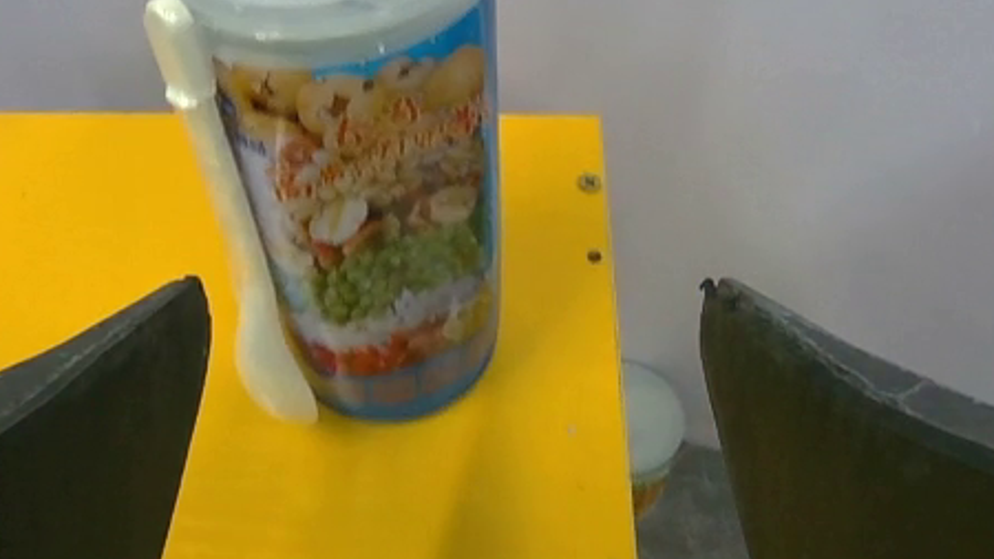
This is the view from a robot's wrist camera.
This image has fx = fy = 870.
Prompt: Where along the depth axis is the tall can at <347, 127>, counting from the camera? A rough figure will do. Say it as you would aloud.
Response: Six inches

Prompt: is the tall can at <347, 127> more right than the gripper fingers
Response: No

